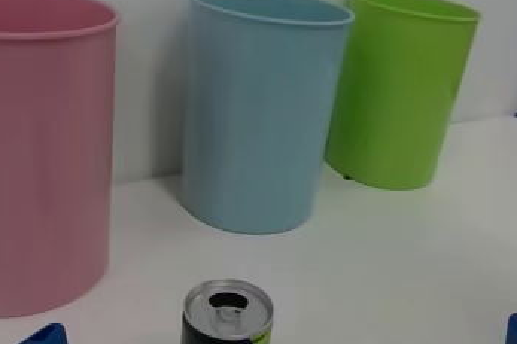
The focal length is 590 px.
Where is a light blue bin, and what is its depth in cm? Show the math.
Position in the image: (261, 87)
Endpoints: (186, 104), (329, 120)
Apparent size = sqrt((329 - 186)^2 + (120 - 104)^2) = 144 px
Physical size ≈ 14.2 cm
Depth = focal length * physical size / apparent size = 590 * 14.2 / 144 = 58.2 cm
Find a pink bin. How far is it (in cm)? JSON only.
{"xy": [26, 106], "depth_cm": 38.0}
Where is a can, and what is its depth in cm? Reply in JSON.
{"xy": [227, 338], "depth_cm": 31.6}
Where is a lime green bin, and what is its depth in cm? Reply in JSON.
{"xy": [400, 81], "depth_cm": 68.6}
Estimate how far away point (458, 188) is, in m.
0.78
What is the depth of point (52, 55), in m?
0.37
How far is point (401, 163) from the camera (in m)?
0.73
